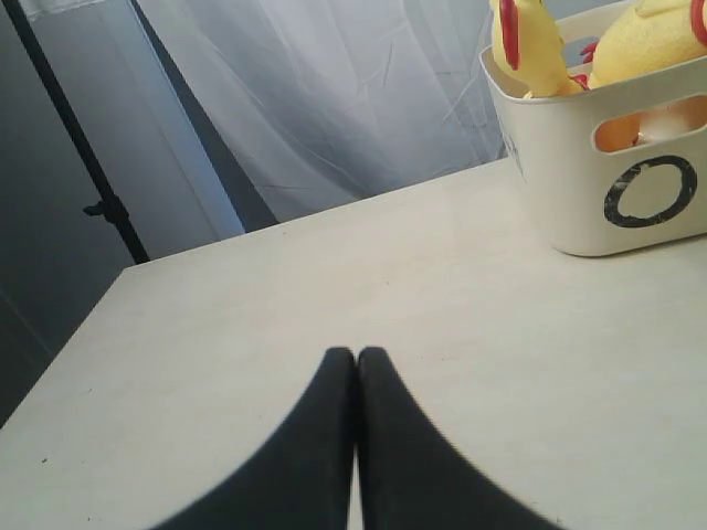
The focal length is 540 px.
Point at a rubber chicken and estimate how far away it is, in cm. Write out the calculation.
Pixel: (528, 44)
Opposite edges: (497, 63), (559, 35)
Span in the image = √((559 - 497)² + (63 - 35)²) = 68 px
Physical span ≈ 3.9 cm
Depth = focal length × physical span / span in the image = 540 × 3.9 / 68 = 31.0 cm
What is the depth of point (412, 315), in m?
0.464
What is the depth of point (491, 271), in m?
0.482
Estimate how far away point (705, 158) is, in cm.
38.8
